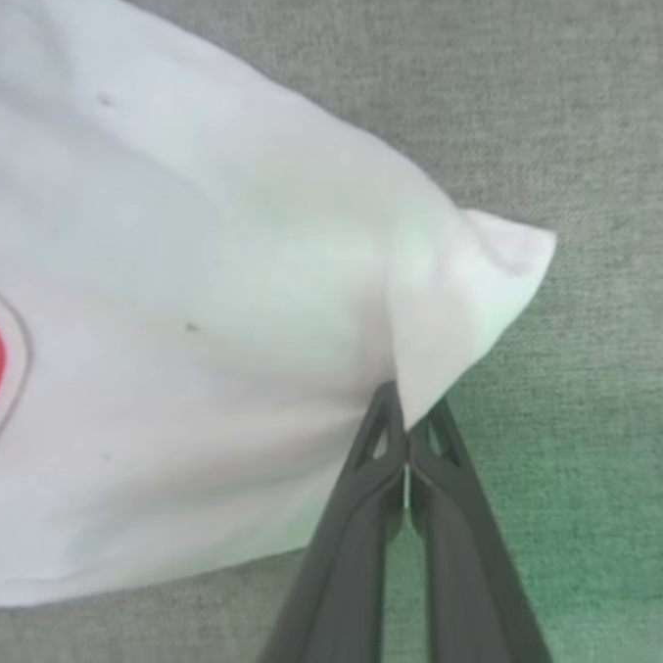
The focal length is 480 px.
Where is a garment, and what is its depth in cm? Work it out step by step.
Position in the image: (116, 267)
Edge pixels: (162, 21), (162, 580)
Size in pixels = 580 − 21 = 559 px
Actual size ≈ 11.3 cm
Depth = focal length × actual size / size in pixels = 480 × 11.3 / 559 = 9.7 cm
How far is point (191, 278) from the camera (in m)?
0.092
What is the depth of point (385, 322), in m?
0.091
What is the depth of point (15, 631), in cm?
10.4
